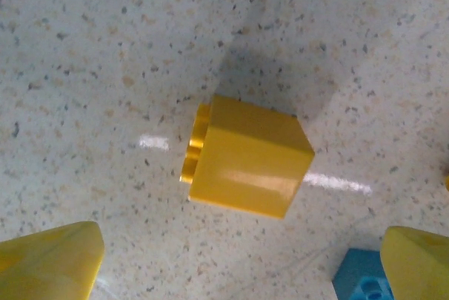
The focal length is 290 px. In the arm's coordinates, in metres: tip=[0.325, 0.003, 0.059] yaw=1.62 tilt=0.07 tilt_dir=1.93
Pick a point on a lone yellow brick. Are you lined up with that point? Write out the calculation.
Lone yellow brick: at (248, 157)
Where the gripper would land: (238, 205)
Error right in the picture ≈ 0.004 m
Error up in the picture ≈ 0.022 m
Picture right, in the arm's axes = (cos(yaw), sin(yaw)) = (cos(1.62), sin(1.62)) = (-0.049, 0.999)
Picture up, in the arm's axes = (-sin(yaw), cos(yaw)) = (-0.999, -0.049)
Move = error right × picture right + error up × picture up = 0.004 × (-0.049, 0.999) + 0.022 × (-0.999, -0.049) = (-0.022, 0.003) m
Goal = tip + move = (0.325, 0.003) + (-0.022, 0.003) = (0.303, 0.006) m
Distance to move = √((-0.022)² + 0.003²) = 0.022 m
Lined up (within 0.02 m)? 0.022 ≥ 0.02, so no
